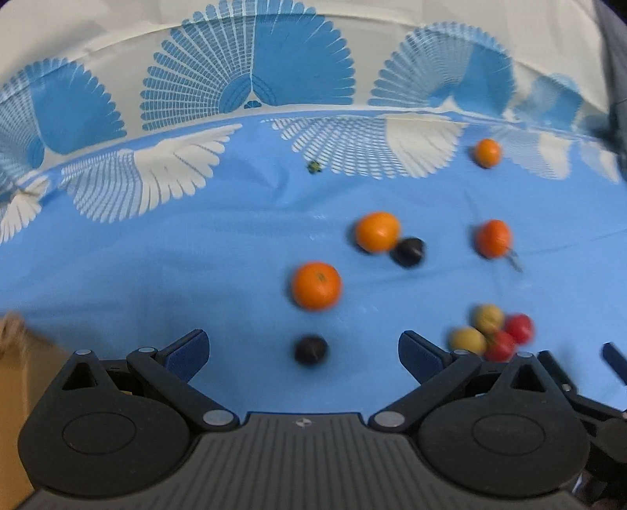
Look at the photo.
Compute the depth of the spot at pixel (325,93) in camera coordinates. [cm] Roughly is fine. 32 cm.
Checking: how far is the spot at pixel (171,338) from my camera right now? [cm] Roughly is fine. 21 cm.
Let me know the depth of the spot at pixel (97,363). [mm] 74 mm.
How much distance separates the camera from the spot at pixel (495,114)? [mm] 367 mm.
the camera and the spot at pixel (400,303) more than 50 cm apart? No.
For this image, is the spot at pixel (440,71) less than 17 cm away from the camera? No.
